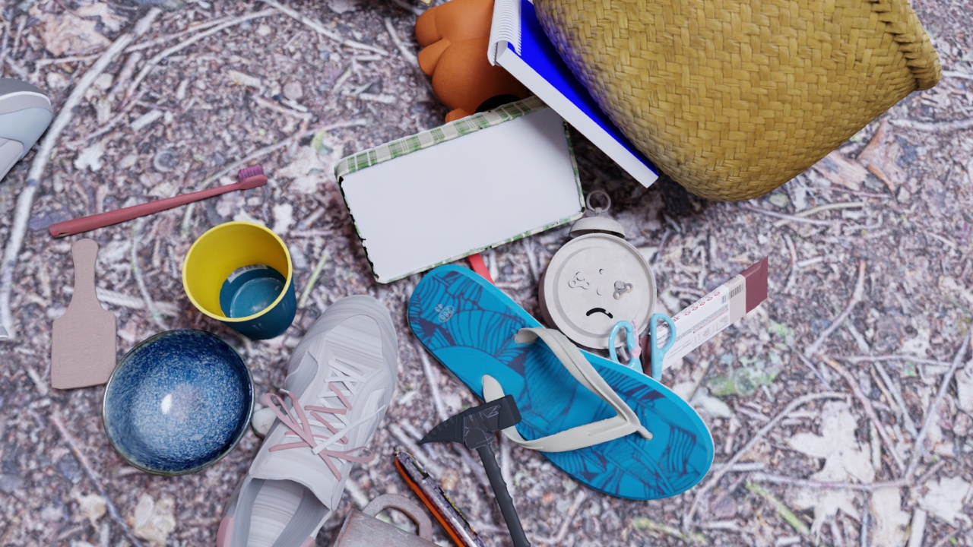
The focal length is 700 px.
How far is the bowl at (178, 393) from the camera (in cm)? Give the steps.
Opposite edges: (102, 399), (255, 399)
Real size across the view ≈ 12.4 cm
Apparent size = 255 - 102 = 153 px
Distance = focal length · real size / apparent size = 700 · 12.4 / 153 = 56.7 cm
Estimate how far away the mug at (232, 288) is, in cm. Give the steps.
Opposite edges: (248, 221), (248, 337)
Real size across the view ≈ 9.5 cm
Apparent size = 337 - 221 = 116 px
Distance = focal length · real size / apparent size = 700 · 9.5 / 116 = 57.3 cm
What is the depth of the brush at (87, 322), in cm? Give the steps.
Opposite edges: (84, 238), (84, 387)
Real size across the view ≈ 12.9 cm
Apparent size = 387 - 238 = 149 px
Distance = focal length · real size / apparent size = 700 · 12.9 / 149 = 60.6 cm
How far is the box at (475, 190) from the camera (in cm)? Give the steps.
Opposite edges: (353, 226), (573, 154)
Real size across the view ≈ 20.6 cm
Apparent size = √((573 - 353)² + (226 - 154)²) = 231 px
Distance = focal length · real size / apparent size = 700 · 20.6 / 231 = 62.4 cm
